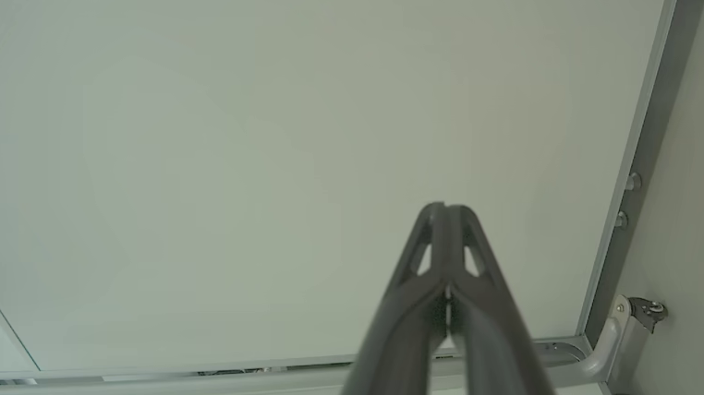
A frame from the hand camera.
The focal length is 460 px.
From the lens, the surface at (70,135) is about 29.4in away.
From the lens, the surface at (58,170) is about 30.8in away.
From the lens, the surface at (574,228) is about 31.8in away.
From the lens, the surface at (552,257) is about 33.3in away.
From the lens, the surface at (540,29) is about 24.4in away.
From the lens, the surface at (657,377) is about 30.2in away.
